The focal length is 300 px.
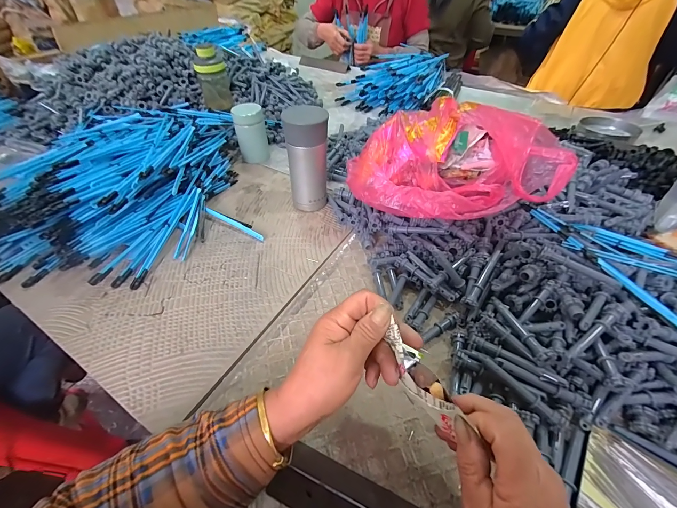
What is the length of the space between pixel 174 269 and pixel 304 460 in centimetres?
33.7

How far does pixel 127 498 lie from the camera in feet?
0.72

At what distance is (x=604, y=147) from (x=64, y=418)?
4.994ft

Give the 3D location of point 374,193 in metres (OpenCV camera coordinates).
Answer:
(0.055, -0.093, 0.462)

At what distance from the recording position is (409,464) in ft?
0.97

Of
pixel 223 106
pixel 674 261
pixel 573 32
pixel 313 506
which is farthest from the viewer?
pixel 573 32

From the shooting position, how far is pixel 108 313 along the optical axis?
407mm

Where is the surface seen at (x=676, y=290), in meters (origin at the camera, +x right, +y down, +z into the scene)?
(0.421, 0.045, 0.374)

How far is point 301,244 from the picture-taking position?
508 millimetres

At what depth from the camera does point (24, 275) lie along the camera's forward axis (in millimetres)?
445

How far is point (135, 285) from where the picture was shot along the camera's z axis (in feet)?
1.44

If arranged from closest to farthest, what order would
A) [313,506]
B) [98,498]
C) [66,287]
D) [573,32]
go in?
[98,498]
[313,506]
[66,287]
[573,32]

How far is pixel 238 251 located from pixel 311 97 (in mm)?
645

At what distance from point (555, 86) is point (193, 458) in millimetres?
1882

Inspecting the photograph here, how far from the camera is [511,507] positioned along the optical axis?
0.18m

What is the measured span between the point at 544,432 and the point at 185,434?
34.2cm

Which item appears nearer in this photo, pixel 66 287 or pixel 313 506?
pixel 313 506

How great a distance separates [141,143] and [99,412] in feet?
3.17

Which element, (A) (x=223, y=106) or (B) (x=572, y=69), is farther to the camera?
(B) (x=572, y=69)

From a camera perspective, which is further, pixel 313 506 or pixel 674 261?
pixel 674 261

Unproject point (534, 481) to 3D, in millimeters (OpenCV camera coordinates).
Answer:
(118, 137, 181)

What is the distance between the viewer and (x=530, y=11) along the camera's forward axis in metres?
1.69

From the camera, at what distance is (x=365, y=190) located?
1.549ft
